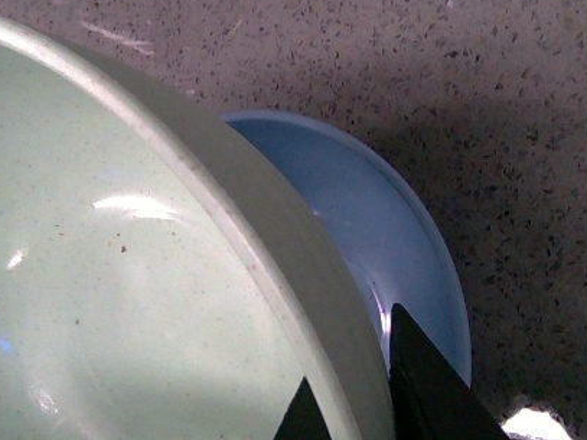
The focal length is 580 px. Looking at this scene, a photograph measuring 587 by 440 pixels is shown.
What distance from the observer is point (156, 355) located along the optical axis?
14.3cm

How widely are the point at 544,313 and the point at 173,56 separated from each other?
0.183 metres

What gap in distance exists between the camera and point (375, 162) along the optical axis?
0.185 meters

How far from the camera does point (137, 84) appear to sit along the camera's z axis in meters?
0.069

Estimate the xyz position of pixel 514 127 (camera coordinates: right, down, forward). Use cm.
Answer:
(7.2, -3.0, 18.4)

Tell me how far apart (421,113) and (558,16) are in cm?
5.3

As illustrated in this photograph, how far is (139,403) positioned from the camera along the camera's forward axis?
5.77 inches

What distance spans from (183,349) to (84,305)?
0.100 ft

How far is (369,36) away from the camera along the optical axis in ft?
0.691

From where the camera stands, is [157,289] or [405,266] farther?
[405,266]

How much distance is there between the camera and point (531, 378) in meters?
0.176

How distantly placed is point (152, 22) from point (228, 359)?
0.184 metres

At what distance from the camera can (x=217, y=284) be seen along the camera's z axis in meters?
0.133

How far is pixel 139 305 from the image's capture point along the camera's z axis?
14.2 cm

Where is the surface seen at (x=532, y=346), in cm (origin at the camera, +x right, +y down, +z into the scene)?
(7.4, 3.9, 17.7)

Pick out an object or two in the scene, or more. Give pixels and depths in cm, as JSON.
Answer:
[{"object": "green bowl", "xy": [61, 303], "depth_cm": 15.0}, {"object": "blue bowl", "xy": [387, 238], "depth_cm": 19.2}]

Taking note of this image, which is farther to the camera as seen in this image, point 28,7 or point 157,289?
point 28,7
